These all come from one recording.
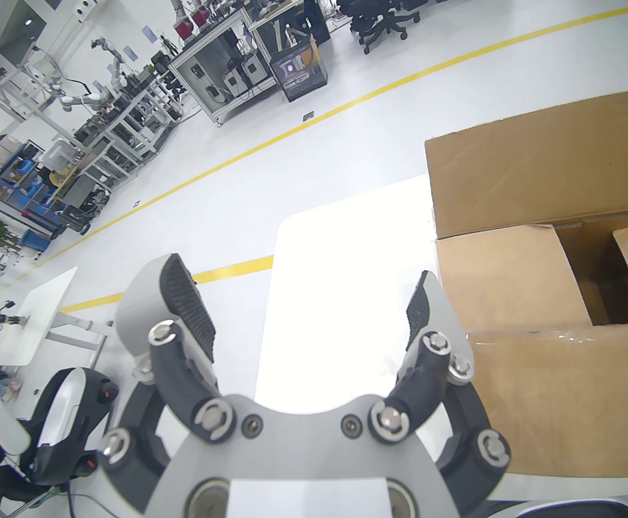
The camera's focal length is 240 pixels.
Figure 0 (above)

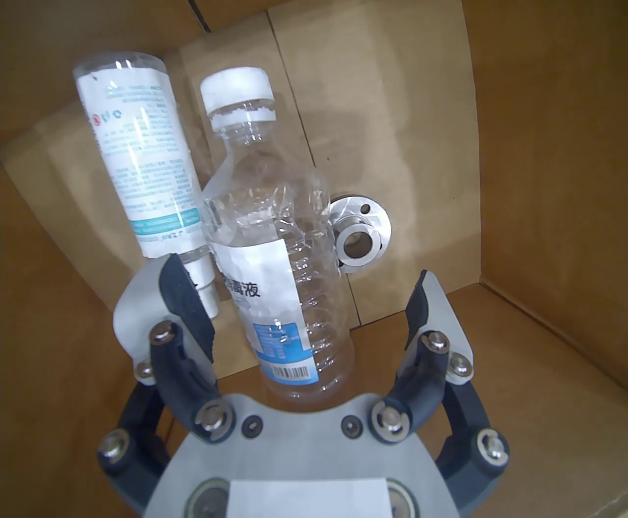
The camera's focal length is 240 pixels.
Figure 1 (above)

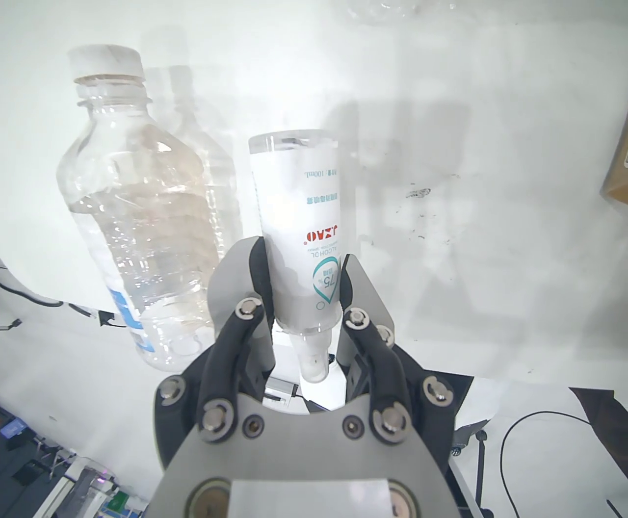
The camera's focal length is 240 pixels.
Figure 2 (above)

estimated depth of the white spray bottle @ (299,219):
0.10 m
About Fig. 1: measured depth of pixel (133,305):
0.08 m
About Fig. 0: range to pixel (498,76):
1.37 m
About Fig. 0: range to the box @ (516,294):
0.23 m
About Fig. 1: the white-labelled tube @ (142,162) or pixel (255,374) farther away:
pixel (255,374)
